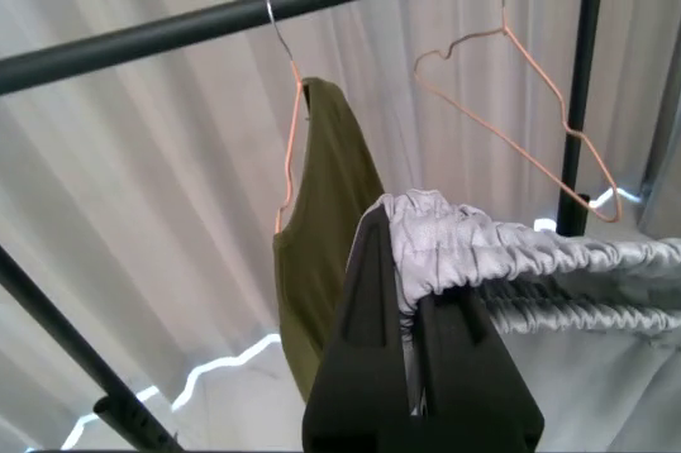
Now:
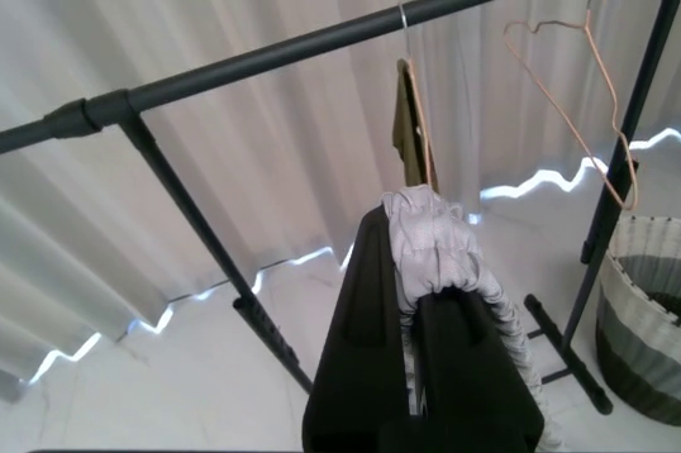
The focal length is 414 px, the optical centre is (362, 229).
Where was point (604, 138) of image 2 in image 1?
[552, 197]
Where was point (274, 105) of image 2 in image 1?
[196, 175]
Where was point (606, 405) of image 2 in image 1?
out of view
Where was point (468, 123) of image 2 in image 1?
[412, 186]
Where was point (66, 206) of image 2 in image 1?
out of view
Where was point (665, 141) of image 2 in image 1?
[610, 197]
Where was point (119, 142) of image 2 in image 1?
[3, 222]
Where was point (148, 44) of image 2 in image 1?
[41, 110]
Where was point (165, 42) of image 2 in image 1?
[61, 107]
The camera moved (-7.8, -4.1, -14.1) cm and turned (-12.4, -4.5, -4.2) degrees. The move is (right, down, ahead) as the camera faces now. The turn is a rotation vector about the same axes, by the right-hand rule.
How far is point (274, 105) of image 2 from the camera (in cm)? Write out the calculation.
In image 1: (196, 175)
Lens distortion: small
Without the rotation = (196, 175) rotated by (12.4, 4.5, 4.2) degrees = (232, 71)
Disparity in x = 232 − 274 = -42 px
Pixels from centre = 232 − 362 = -130 px
Depth = (focal length × move right − pixels from centre × move ahead) ÷ disparity = (414 × (-7.8) − (-130) × (-14.1)) ÷ (-42) = (-3229.2 − 1833) ÷ (-42) = -5062.2 ÷ (-42) = 120.5 cm
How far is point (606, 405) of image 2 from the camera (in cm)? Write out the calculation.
In image 1: out of view, so can't triangulate
Estimated depth ≈ 110.5 cm
